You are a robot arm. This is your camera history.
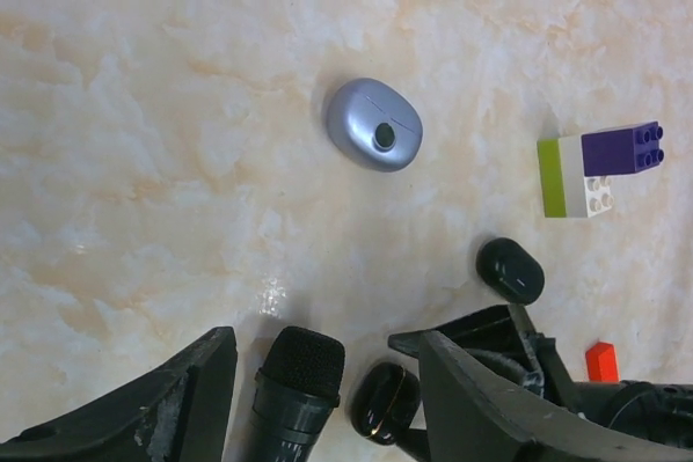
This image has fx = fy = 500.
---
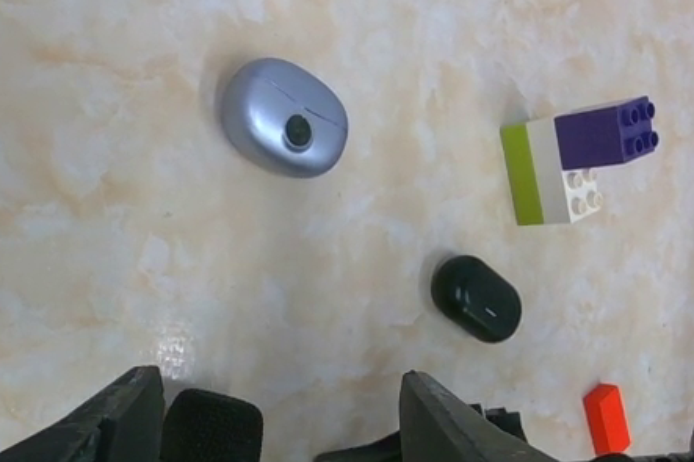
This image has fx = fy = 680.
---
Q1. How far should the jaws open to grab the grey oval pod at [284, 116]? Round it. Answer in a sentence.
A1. Width-wise, the grey oval pod at [284, 116] comes in at 6 cm.

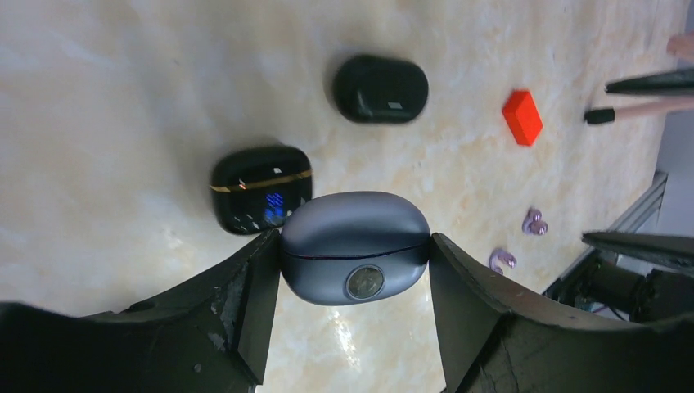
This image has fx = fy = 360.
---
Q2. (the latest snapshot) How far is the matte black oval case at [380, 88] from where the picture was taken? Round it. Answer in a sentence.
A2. The distance between the lens and the matte black oval case at [380, 88] is 20 cm.

